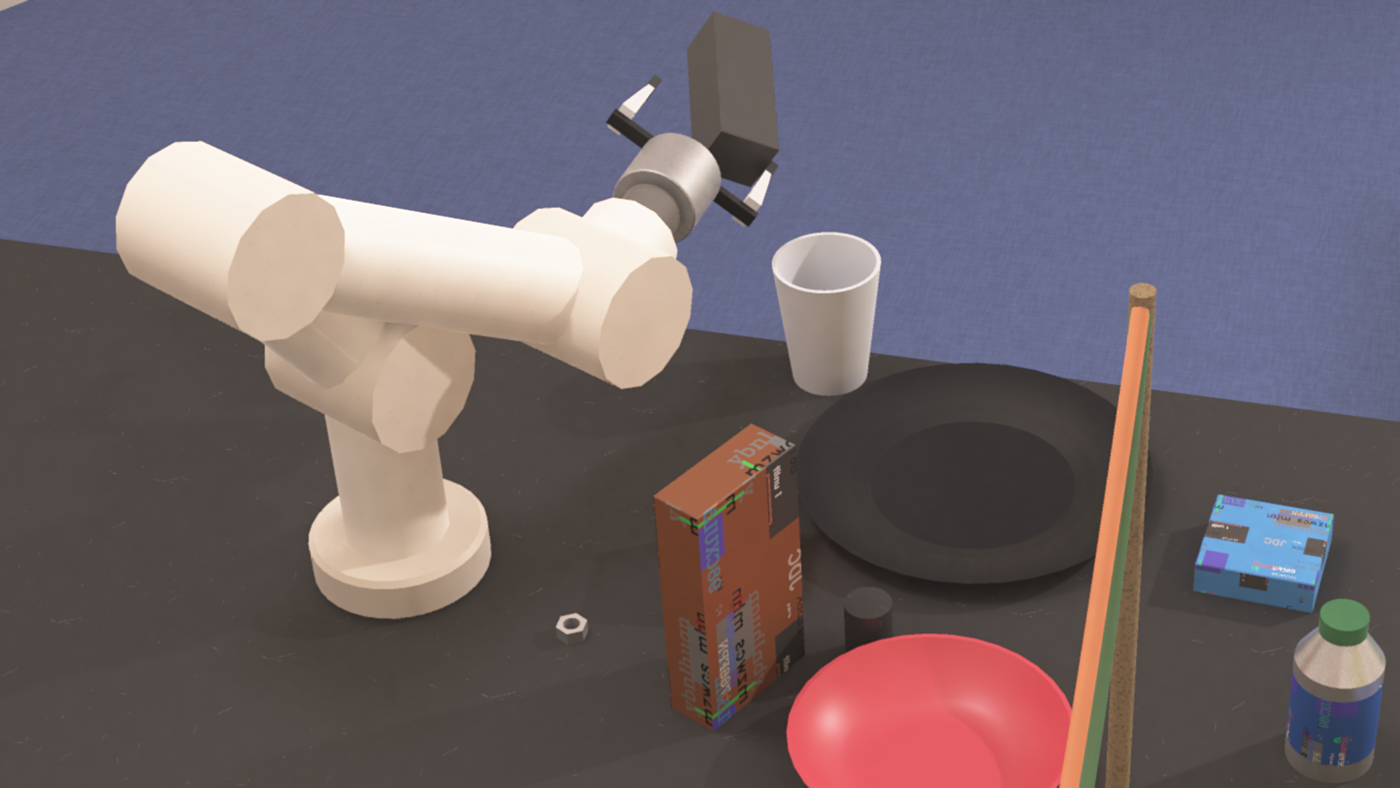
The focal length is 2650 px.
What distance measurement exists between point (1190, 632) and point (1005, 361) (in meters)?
1.771

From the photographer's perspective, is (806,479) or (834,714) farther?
(806,479)

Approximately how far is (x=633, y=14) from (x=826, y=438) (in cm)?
252.7

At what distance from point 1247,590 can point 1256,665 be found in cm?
6.6

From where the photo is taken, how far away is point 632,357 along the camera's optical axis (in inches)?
71.74

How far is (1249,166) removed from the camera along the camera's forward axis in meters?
3.924

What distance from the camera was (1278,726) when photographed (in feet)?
5.682

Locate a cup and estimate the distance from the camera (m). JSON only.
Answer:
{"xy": [827, 309], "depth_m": 1.988}

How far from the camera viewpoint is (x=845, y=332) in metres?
2.007

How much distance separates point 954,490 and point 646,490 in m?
0.228

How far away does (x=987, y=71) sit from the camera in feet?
13.752

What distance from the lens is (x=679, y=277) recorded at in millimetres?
1831

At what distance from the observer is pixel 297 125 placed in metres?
4.179

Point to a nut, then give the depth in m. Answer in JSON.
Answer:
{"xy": [576, 628], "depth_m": 1.833}

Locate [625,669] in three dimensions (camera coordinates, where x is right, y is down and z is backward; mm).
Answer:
(-51, 189, -1812)

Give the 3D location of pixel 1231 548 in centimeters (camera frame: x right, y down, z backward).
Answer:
(36.9, 10.7, -183.8)

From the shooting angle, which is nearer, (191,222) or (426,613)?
(191,222)

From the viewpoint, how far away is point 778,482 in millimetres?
1705

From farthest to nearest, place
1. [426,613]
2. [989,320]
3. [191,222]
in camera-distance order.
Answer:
[989,320] > [426,613] > [191,222]
